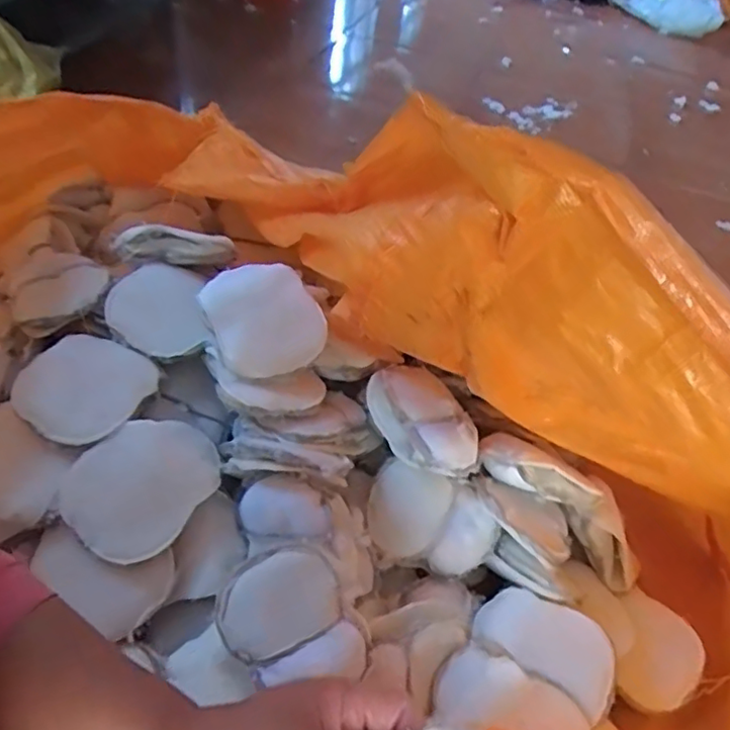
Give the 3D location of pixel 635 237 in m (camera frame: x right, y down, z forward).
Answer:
(0.169, -0.080, 0.380)

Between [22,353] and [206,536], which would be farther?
[22,353]

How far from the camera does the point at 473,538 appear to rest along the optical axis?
0.80 m

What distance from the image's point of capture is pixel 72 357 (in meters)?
0.75

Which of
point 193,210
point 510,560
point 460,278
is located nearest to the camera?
point 460,278

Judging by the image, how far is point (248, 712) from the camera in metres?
0.30

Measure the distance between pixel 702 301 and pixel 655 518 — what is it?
2.235ft

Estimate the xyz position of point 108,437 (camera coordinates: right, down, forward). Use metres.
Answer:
(-0.304, 0.086, 0.723)

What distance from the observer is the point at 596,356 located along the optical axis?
1.756 feet

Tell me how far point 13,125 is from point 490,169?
661 mm

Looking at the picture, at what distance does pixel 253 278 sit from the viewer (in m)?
0.84

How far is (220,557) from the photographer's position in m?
0.72

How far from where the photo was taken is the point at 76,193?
3.243ft

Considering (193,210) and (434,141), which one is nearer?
(434,141)

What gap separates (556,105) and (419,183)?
177.3 cm

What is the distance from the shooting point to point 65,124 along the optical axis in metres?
0.84

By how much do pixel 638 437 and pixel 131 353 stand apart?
0.65 m

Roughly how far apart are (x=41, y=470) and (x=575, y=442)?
646 millimetres

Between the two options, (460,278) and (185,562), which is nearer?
(460,278)

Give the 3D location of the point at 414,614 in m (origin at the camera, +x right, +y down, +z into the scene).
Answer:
(0.058, 0.297, 0.727)

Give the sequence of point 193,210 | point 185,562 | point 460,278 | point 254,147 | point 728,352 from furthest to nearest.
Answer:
point 193,210 → point 254,147 → point 185,562 → point 460,278 → point 728,352

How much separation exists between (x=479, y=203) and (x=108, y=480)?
0.52m

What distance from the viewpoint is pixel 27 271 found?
0.86m
